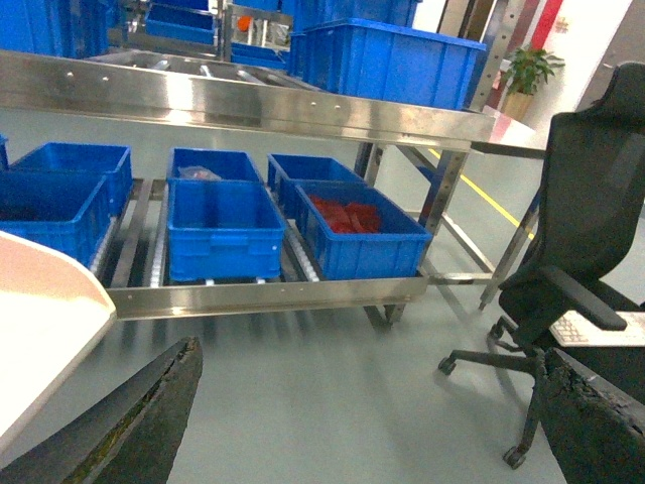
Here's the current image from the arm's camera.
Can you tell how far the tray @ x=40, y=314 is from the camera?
The depth is 0.23 m.
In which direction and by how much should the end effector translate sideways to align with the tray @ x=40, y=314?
Should be 0.18 m left.
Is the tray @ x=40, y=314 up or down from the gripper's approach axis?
Move down.
